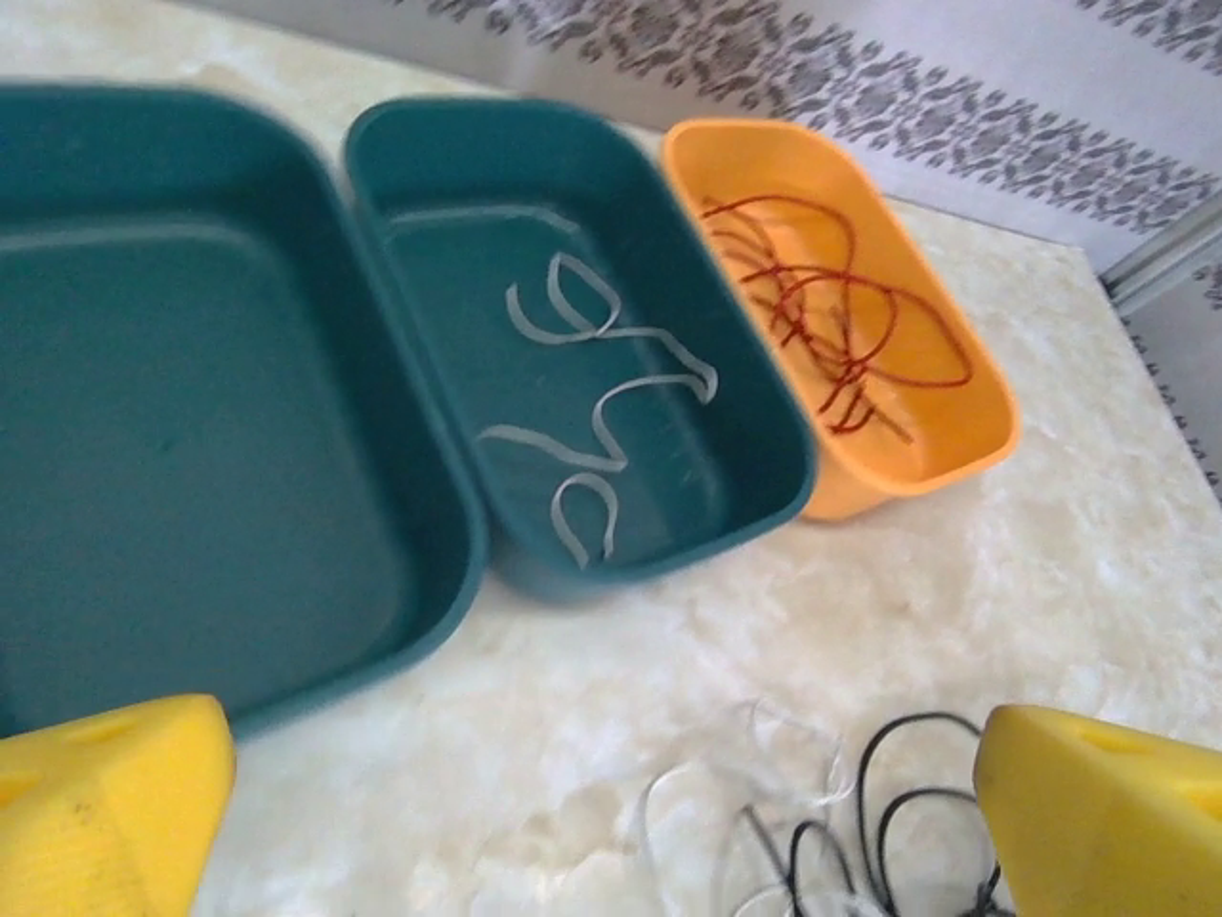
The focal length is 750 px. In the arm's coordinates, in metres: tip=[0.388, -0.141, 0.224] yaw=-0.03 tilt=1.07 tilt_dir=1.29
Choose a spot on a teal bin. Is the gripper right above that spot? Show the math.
Teal bin: at (256, 377)
Going straight down, the gripper lands at: (342, 858)
Gap right in the picture ≈ -0.069 m
Gap up in the picture ≈ 0.178 m
Picture right, in the arm's axes = (cos(yaw), sin(yaw)) = (cos(-0.03), sin(-0.03)) = (1.000, -0.030)
Picture up, in the arm's axes = (-sin(yaw), cos(yaw)) = (0.030, 1.000)
Move = gap right * picture right + gap up * picture up = -0.069 * (1.000, -0.030) + 0.178 * (0.030, 1.000) = (-0.064, 0.180) m
Goal = tip + move = (0.388, -0.141) + (-0.064, 0.180) = (0.324, 0.039) m
Distance to move = sqrt((-0.064)^2 + 0.180^2) = 0.191 m
Lined up (within 0.02 m)? 0.191 >= 0.02, so no
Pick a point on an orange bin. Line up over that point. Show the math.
Orange bin: at (936, 402)
Going straight down, the gripper lands at: (342, 858)
Gap right in the picture ≈ 0.301 m
Gap up in the picture ≈ 0.260 m
Picture right, in the arm's axes = (cos(yaw), sin(yaw)) = (cos(-0.03), sin(-0.03)) = (1.000, -0.030)
Picture up, in the arm's axes = (-sin(yaw), cos(yaw)) = (0.030, 1.000)
Move = gap right * picture right + gap up * picture up = 0.301 * (1.000, -0.030) + 0.260 * (0.030, 1.000) = (0.309, 0.251) m
Goal = tip + move = (0.388, -0.141) + (0.309, 0.251) = (0.697, 0.110) m
Distance to move = sqrt(0.309^2 + 0.251^2) = 0.398 m
Lined up already (within 0.02 m)? 0.398 >= 0.02, so no
